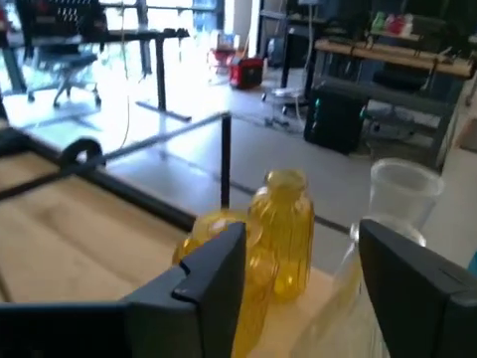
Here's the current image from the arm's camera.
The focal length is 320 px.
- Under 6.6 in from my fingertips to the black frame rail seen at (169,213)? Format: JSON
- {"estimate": false}
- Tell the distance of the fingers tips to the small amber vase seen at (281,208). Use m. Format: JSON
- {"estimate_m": 0.141}
